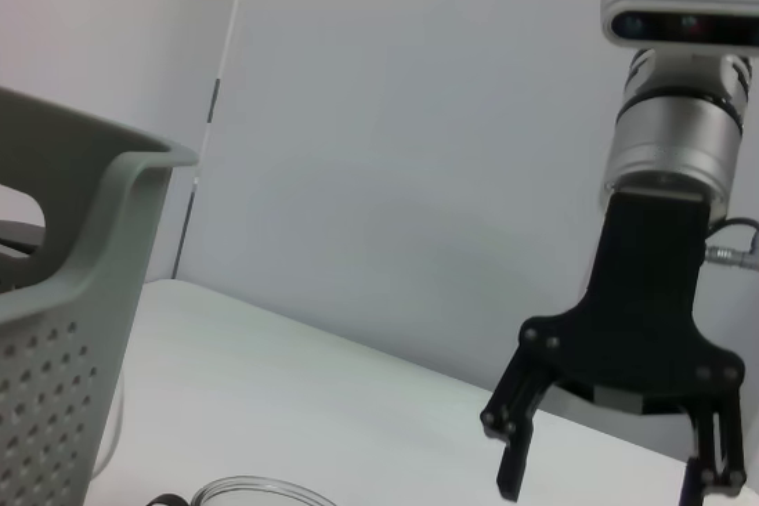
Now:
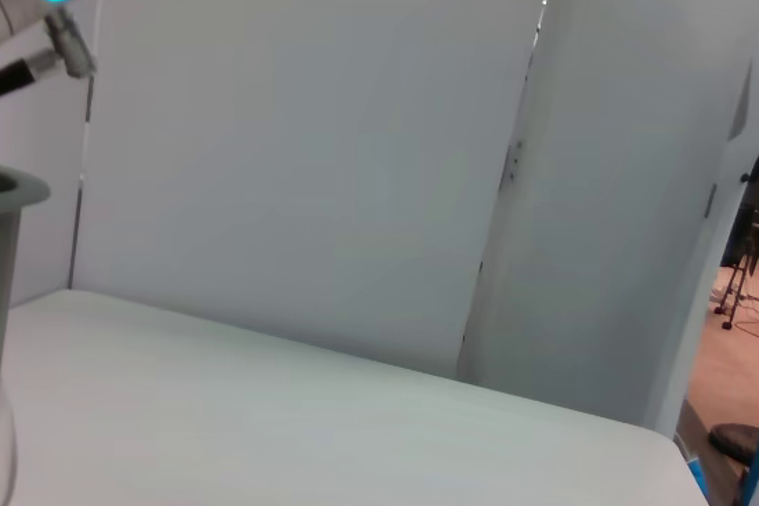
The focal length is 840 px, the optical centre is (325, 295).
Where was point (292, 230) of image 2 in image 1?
[392, 243]
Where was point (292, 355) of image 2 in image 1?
[379, 365]
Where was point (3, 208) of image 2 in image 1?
[161, 163]
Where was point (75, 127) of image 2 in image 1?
[197, 126]
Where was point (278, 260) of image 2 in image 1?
[375, 271]
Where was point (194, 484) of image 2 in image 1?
[279, 468]
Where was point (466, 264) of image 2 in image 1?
[564, 294]
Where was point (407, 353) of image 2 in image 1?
[493, 376]
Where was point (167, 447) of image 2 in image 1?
[256, 431]
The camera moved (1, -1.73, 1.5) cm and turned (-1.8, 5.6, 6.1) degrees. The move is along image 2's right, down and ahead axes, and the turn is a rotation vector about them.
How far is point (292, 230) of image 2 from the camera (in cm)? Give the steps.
Same point in image 1: (392, 243)
Lens distortion: small
With the camera's turn undone = (392, 243) rotated by (1.8, -5.6, -6.1) degrees = (303, 214)
Shift in y = 214 - 230 = -16 px
Pixels from centre = 214 - 295 = -81 px
Depth = (focal length * move down - pixels from centre * move ahead) / shift = (840 * (-1.73) - (-81) * 1.5) / (-16) = (-1453.2 - (-121.5)) / (-16) = -1331.7 / (-16) = 83.2 cm
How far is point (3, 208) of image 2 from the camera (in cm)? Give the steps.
Same point in image 1: (161, 163)
Lens distortion: small
With the camera's turn undone = (161, 163) rotated by (1.8, -5.6, -6.1) degrees = (58, 155)
Shift in x = 58 - 3 = 55 px
Pixels from centre = 58 - 325 = -267 px
Depth = (focal length * move right - pixels from centre * move ahead) / shift = (840 * 1 - (-267) * 1.5) / 55 = (840 - (-400.5)) / 55 = 1240.5 / 55 = 22.6 cm
